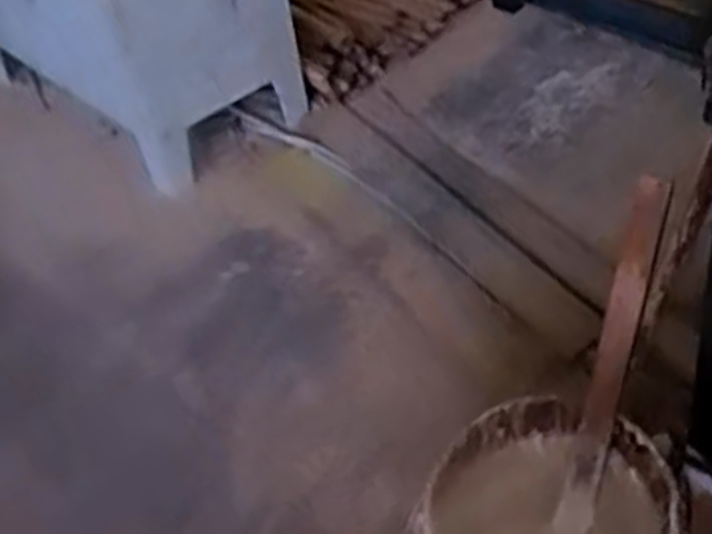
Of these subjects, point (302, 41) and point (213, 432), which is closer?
point (213, 432)

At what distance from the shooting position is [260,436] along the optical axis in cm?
185.7

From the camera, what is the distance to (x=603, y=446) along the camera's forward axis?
1.152 m

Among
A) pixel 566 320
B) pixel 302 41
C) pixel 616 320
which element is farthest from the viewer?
pixel 302 41

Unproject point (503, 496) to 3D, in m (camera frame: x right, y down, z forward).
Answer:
(0.180, 0.279, 1.227)

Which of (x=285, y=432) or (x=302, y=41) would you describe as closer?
(x=285, y=432)

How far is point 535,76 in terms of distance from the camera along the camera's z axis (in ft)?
7.975

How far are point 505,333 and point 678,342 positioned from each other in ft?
1.092

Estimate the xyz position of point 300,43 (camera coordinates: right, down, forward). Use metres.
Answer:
(-0.122, -0.494, 2.251)

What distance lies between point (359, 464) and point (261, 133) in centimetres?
93.0

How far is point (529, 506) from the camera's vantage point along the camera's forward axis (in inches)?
48.62

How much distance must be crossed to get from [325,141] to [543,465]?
1213mm

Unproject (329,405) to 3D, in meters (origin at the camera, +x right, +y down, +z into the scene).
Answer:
(-0.046, 0.249, 1.846)

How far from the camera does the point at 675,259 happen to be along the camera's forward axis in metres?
1.489

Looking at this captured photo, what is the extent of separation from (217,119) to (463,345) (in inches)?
32.47

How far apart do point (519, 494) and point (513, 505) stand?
0.016m

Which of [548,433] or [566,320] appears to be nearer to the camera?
[548,433]

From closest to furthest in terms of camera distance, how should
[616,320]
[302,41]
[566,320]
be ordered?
[616,320] < [566,320] < [302,41]

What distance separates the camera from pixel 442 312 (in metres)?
1.907

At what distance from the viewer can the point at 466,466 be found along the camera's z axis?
47.56 inches

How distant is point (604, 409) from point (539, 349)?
651mm

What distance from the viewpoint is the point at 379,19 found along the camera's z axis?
98.96 inches

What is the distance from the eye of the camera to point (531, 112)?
2.337 meters
